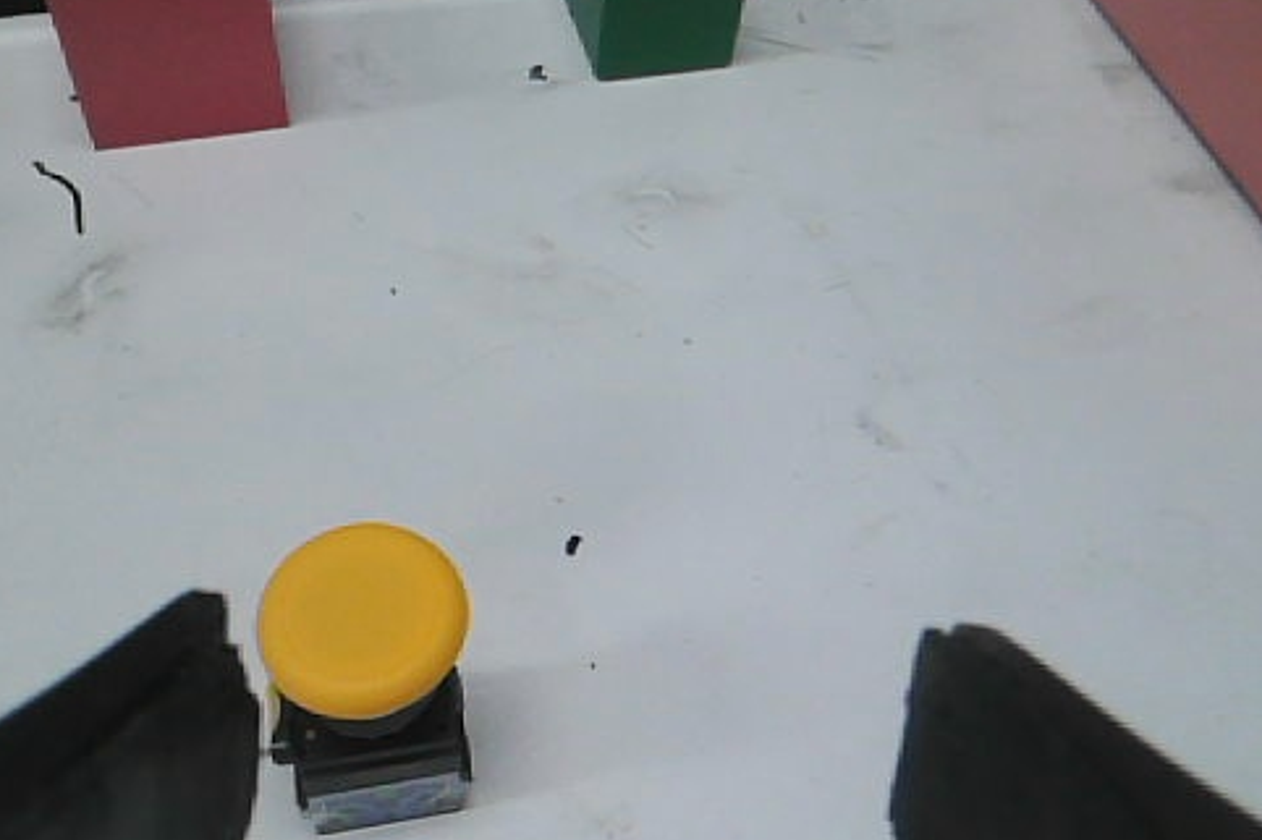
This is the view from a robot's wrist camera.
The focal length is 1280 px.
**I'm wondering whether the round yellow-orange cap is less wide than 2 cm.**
no

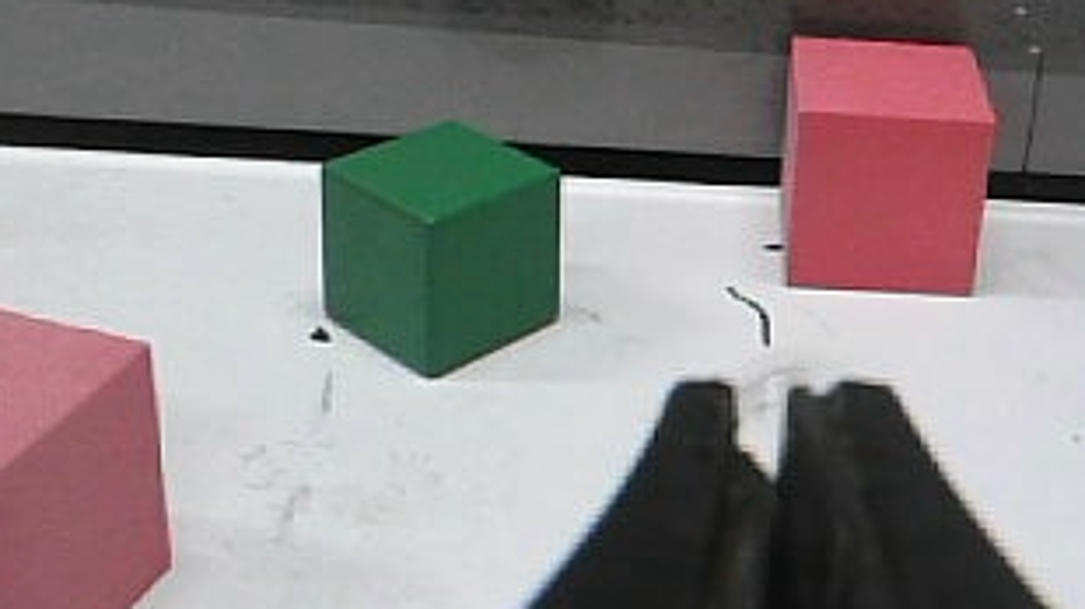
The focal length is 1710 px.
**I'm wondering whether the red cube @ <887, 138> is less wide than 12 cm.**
yes

